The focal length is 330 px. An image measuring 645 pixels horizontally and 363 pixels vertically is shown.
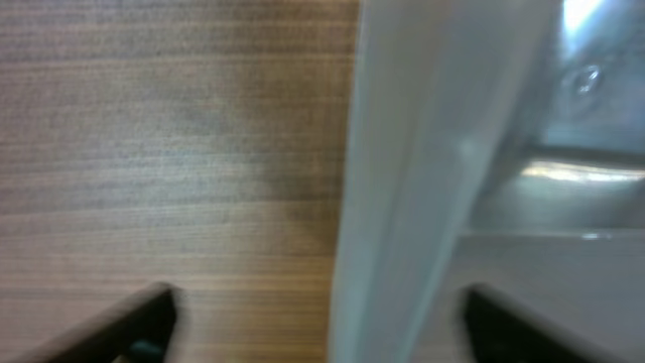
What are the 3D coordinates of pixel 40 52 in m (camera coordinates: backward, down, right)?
(-0.108, -0.043, -0.095)

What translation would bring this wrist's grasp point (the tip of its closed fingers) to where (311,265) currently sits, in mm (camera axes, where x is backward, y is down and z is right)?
(-85, 12, -6)

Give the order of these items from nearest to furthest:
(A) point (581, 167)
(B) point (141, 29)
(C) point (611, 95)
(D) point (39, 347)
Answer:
(B) point (141, 29) → (C) point (611, 95) → (A) point (581, 167) → (D) point (39, 347)

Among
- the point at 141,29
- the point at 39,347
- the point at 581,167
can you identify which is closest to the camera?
the point at 141,29

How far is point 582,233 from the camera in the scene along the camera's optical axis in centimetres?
17.9

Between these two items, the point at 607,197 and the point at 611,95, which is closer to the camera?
the point at 611,95

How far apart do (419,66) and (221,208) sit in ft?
0.34

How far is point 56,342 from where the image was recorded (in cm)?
20.9

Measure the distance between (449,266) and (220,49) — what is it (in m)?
0.16

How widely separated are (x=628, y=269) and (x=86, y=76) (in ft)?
0.99

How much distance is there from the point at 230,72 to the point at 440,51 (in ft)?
0.25

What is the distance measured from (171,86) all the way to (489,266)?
189mm

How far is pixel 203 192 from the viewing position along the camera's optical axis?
14.7 centimetres

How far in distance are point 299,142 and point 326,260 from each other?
0.245 ft

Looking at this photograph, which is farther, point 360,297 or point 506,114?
point 360,297

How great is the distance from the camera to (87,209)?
149 millimetres

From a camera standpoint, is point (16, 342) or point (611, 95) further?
point (16, 342)

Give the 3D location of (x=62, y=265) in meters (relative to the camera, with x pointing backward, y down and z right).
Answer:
(-0.170, 0.044, -0.137)

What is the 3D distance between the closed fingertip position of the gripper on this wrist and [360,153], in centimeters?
6.6

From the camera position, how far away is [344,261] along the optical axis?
0.18 m

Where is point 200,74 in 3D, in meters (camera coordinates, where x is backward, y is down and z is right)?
(-0.116, -0.038, -0.044)

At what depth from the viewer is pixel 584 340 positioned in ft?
0.83

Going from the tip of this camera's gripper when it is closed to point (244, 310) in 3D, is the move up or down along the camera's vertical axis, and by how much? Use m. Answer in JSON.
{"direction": "down", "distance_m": 0.045}

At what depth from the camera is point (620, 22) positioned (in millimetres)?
114

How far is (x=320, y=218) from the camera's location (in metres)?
0.16

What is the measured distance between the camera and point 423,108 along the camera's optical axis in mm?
129

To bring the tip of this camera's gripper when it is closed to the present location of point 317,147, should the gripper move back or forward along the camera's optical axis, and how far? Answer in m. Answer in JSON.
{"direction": "forward", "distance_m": 0.041}
